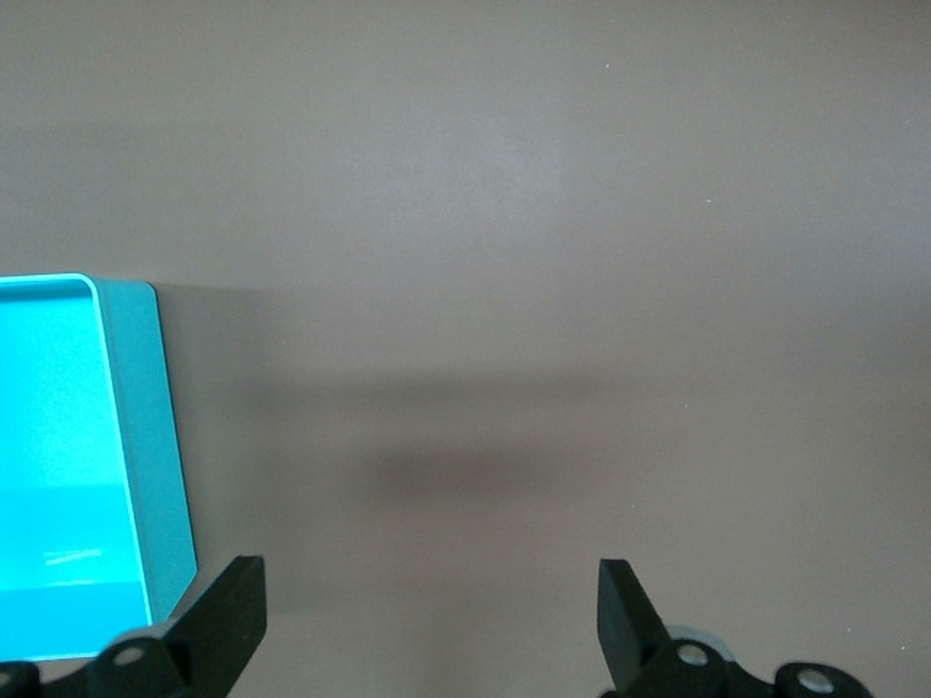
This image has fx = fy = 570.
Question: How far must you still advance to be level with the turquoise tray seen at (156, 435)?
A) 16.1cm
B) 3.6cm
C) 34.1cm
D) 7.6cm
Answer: C)

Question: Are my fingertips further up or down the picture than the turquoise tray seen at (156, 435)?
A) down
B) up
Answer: A)

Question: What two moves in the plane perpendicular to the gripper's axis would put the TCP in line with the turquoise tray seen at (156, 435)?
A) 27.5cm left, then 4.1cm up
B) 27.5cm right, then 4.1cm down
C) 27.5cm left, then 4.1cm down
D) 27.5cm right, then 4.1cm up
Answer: C)

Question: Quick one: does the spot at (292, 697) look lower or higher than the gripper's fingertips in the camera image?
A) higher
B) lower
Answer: B)

